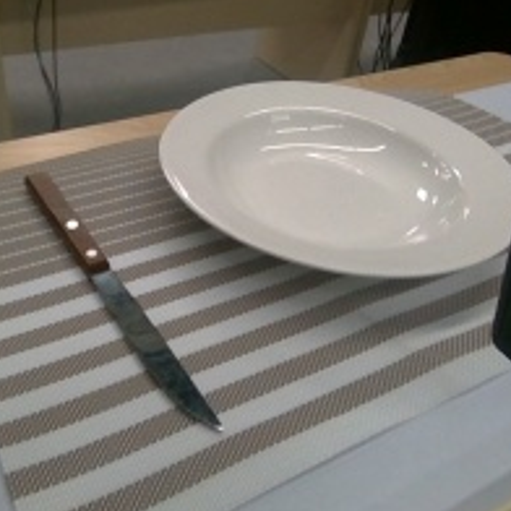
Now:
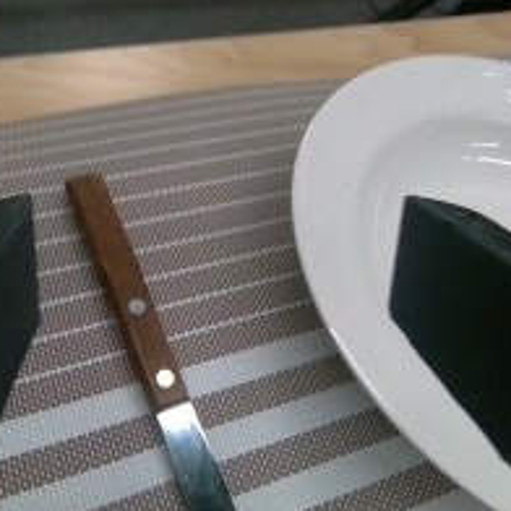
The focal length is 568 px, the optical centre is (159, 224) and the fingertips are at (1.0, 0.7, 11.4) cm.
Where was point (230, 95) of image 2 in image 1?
[138, 141]
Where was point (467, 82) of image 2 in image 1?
[271, 94]
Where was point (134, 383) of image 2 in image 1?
[76, 267]
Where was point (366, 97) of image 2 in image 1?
[204, 110]
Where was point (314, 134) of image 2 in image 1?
[171, 129]
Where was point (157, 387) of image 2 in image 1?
[88, 259]
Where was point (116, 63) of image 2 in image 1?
[60, 139]
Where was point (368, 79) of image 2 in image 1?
[204, 101]
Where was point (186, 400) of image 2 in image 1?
[109, 266]
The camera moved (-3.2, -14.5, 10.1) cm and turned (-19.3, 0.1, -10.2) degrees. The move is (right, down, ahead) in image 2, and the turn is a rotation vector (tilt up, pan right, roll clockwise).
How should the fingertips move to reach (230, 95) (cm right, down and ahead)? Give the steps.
In image 1: (138, 141)
Lens distortion: small
Without the rotation = (138, 141) rotated by (19.3, -0.1, 10.2) degrees = (170, -75)
Shift in y = -75 − 95 = -170 px
Pixels from centre = -75 − 224 = -299 px
Depth = (focal length × move down − pixels from centre × move ahead) / shift = (568 × (-14.5) − (-299) × 10.1) / (-170) = (-8236 − (-3019.9)) / (-170) = -5216.1 / (-170) = 30.7 cm
Right of the camera = (x − centre x) × depth / focal length = (230 − 159) × 30.7 / 568 = 3.8 cm
Down from the camera = (y − centre y) × depth / focal length = (95 − 224) × 30.7 / 568 = -7.0 cm
From the fingertips = (right, down, depth) − fingertips = (3.8, -7.0, 30.7) − (1.0, 0.7, 11.4) = (2.8, -7.7, 19.3) cm
Between the fingers? no
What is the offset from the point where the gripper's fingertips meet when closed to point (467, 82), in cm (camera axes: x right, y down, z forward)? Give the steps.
In image 1: (271, 94)
Lens distortion: small
Without the rotation = (271, 94) rotated by (19.3, -0.1, 10.2) degrees = (329, -105)
Shift in y = -105 − 82 = -187 px
Pixels from centre = -105 − 224 = -329 px
Depth = (focal length × move down − pixels from centre × move ahead) / shift = (568 × (-14.5) − (-329) × 10.1) / (-187) = (-8236 − (-3322.9)) / (-187) = -4913.1 / (-187) = 26.3 cm
Right of the camera ≈ 14.4 cm
Down from the camera ≈ -6.7 cm
From the fingertips = (right, down, depth) − fingertips = (14.4, -6.7, 26.3) − (1.0, 0.7, 11.4) = (13.4, -7.4, 14.9) cm
Between the fingers? no
